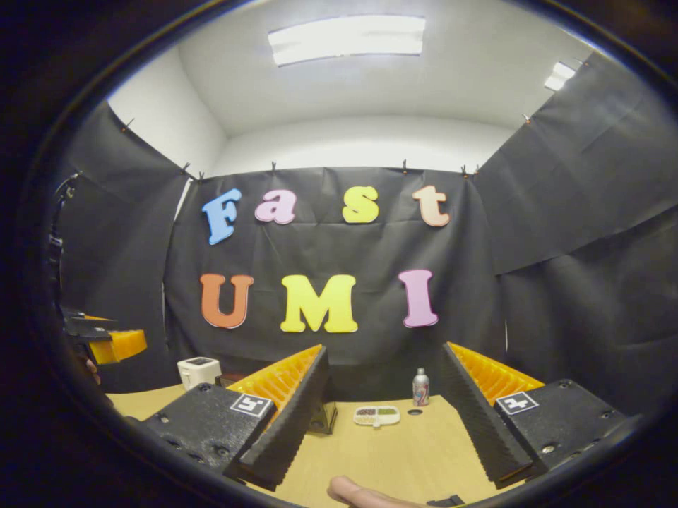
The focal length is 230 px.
the white food tray located at (377, 415) camera range:
0.6 m
the surface at (495, 204) camera range:
1.0 m
the surface at (243, 129) camera range:
2.0 m
the surface at (438, 198) camera range:
1.1 m
the surface at (210, 156) camera range:
1.8 m
